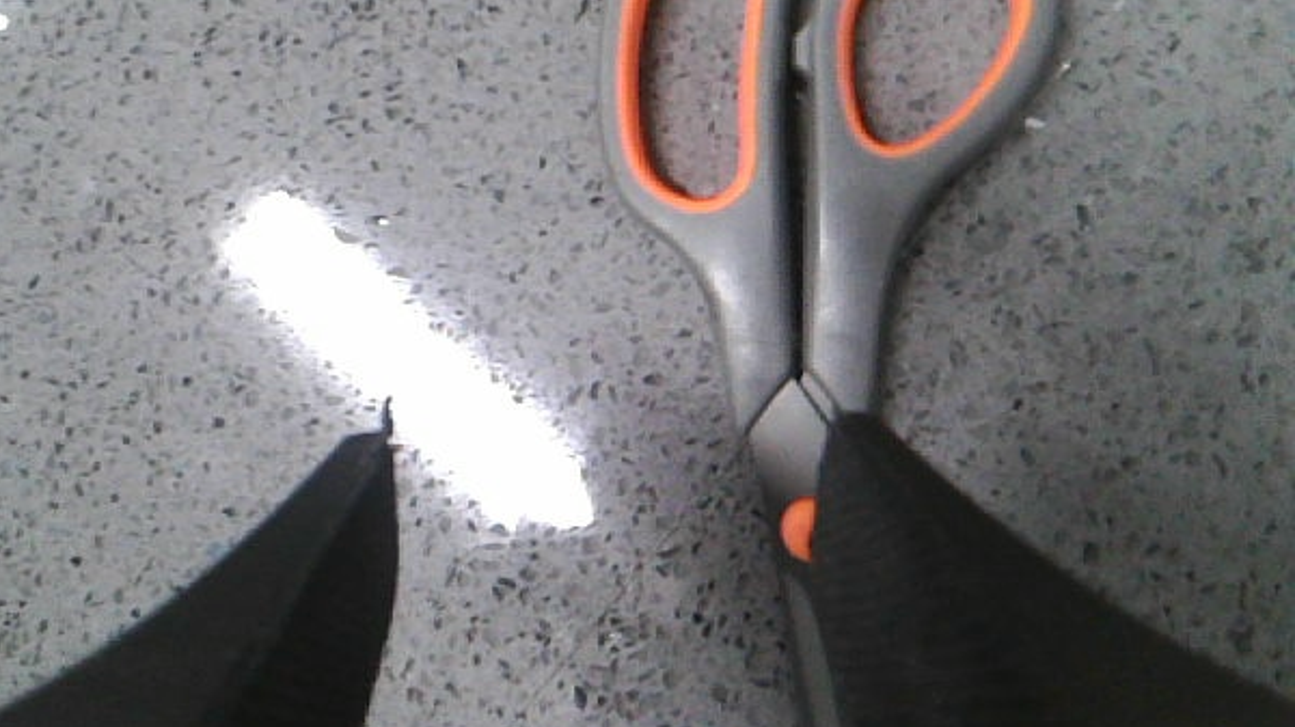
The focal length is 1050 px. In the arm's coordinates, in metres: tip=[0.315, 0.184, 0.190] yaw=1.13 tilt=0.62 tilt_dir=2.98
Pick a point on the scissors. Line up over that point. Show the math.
Scissors: at (793, 249)
Spot straight below the gripper: (695, 487)
Offset right in the picture: about 0.020 m
Offset up in the picture: about 0.039 m
Picture right, in the arm's axes = (cos(yaw), sin(yaw)) = (cos(1.13), sin(1.13)) = (0.427, 0.904)
Picture up, in the arm's axes = (-sin(yaw), cos(yaw)) = (-0.904, 0.427)
Move = offset right * picture right + offset up * picture up = 0.020 * (0.427, 0.904) + 0.039 * (-0.904, 0.427) = (-0.027, 0.035) m
New position = tip + move = (0.315, 0.184) + (-0.027, 0.035) = (0.288, 0.219) m
Length of the move = sqrt((-0.027)^2 + 0.035^2) = 0.044 m
Lined up before the move (within 0.02 m)? 0.044 >= 0.02, so no
